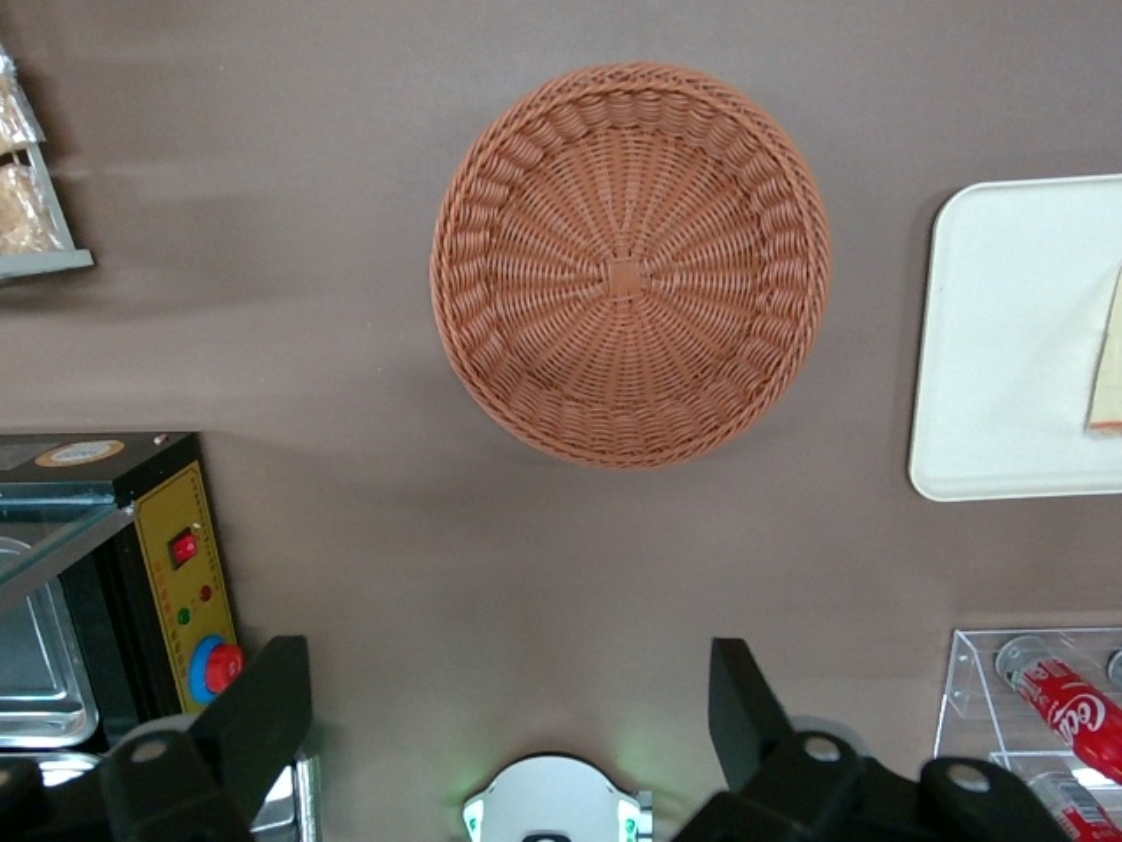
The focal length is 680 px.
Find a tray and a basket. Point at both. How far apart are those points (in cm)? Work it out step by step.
Tray: pixel (1026, 253), depth ≈ 53.7 cm
Basket: pixel (633, 241), depth ≈ 53.2 cm
Gap across the image ≈ 31.4 cm
Depth gap = 53.7 − 53.2 = 0.5 cm
Total distance = √(gap across the image² + depth gap²) = √(31.4² + 0.5²) = 31.4 cm
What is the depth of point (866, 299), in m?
0.555
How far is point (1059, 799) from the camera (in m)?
0.616
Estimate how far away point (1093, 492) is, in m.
0.600
